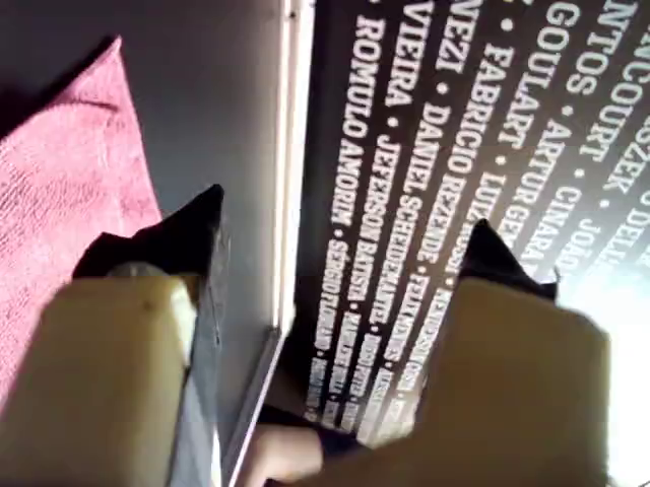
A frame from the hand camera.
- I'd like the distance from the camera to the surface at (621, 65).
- 51.7 cm.
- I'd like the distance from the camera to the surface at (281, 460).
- 96.5 cm.
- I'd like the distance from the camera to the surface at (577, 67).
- 53.0 cm.
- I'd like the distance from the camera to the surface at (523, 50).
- 53.1 cm.
